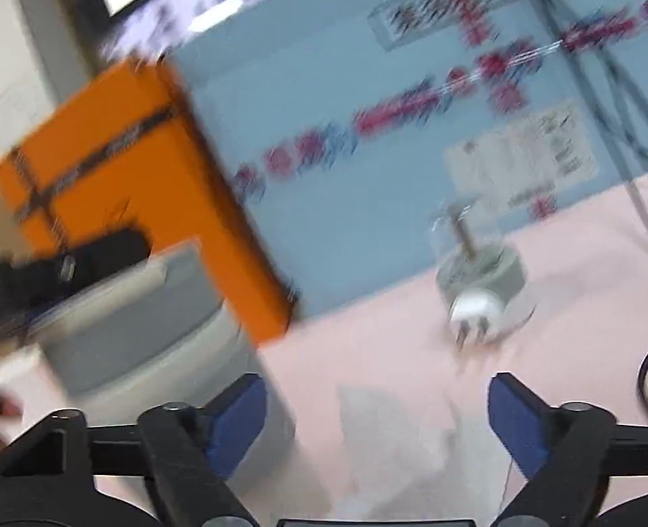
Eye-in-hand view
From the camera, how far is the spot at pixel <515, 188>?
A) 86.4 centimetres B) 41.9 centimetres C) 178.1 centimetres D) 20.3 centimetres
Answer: B
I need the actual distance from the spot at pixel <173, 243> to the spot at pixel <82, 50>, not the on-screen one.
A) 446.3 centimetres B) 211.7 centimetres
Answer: B
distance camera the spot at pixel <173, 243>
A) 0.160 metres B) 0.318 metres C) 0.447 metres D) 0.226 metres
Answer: C
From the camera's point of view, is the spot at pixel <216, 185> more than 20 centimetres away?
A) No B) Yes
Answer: B
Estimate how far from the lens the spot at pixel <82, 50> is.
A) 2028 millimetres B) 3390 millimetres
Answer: A
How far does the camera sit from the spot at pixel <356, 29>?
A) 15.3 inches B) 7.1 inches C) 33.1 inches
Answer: A
